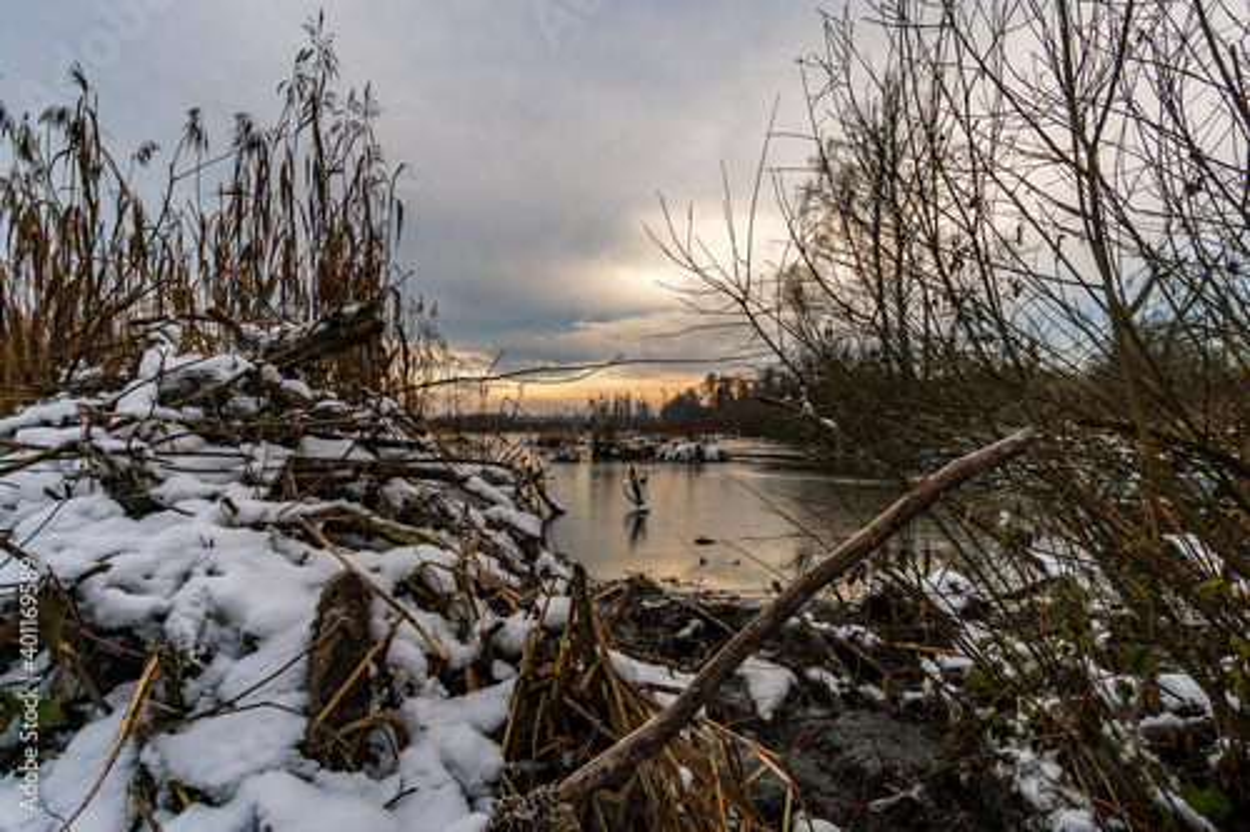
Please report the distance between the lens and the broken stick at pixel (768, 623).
1441mm
